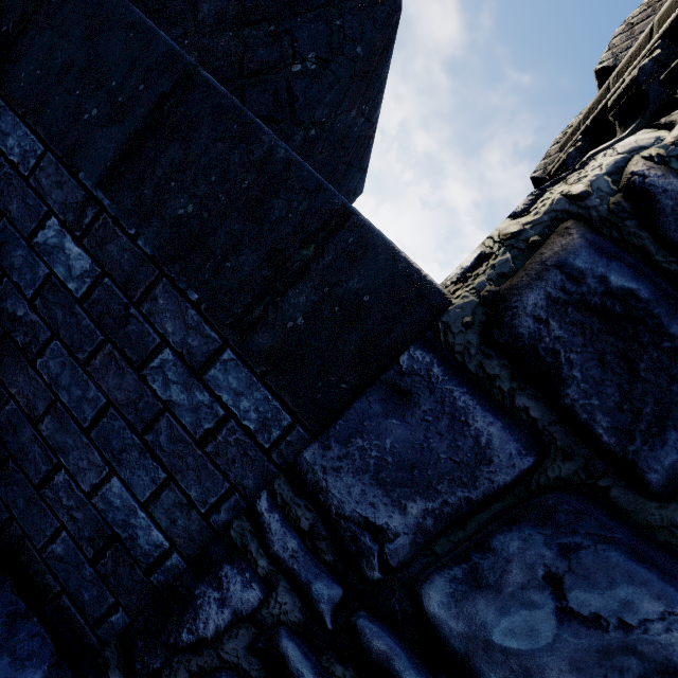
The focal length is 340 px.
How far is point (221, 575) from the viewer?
40.6 inches

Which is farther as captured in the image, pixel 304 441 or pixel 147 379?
pixel 147 379

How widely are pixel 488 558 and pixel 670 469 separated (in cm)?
47

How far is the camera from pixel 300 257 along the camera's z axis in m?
1.02

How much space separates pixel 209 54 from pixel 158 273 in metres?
1.45

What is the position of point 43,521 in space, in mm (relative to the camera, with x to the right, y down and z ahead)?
(-1050, 650, 1206)

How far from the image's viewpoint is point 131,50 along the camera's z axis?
3.75 ft

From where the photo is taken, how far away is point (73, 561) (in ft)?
3.87

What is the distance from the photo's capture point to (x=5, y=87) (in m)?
1.25

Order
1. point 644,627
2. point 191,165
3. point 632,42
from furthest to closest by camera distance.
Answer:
1. point 632,42
2. point 191,165
3. point 644,627

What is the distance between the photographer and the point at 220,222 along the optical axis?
42.1 inches

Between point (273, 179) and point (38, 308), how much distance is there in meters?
0.98

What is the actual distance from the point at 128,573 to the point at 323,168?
7.22ft

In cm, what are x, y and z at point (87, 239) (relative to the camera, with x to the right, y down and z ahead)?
(-87, -34, 118)

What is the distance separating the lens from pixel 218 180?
3.51 ft

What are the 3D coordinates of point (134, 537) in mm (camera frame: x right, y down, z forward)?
(-683, 661, 1129)

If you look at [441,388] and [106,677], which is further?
[106,677]

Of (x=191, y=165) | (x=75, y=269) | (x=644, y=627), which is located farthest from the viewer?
(x=75, y=269)

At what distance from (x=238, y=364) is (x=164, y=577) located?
745mm

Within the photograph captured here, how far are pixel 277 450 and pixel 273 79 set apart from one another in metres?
1.79

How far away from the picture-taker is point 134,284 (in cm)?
114

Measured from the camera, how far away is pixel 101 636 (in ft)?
3.78

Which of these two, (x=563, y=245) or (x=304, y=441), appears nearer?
(x=563, y=245)
